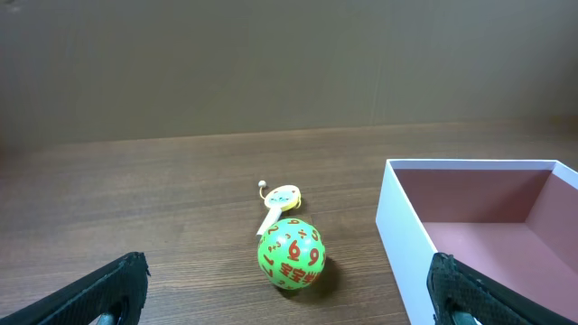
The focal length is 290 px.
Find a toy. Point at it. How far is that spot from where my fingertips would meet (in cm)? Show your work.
Where the fingertips would meet: at (287, 267), depth ≈ 9.5 cm
Toy: at (292, 248), depth ≈ 25.7 cm
Forward = object depth - fingertip depth = 25.7 - 9.5 = 16.2 cm
Right of the fingertips ≈ 0.3 cm
Down from the fingertips ≈ 4.1 cm
Distance = sqrt(forward^2 + right^2 + down^2) = sqrt(16.2^2 + 0.3^2 + 4.1^2) = 16.7 cm
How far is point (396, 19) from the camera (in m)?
0.552
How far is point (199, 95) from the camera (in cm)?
57.6
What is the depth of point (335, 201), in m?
0.414
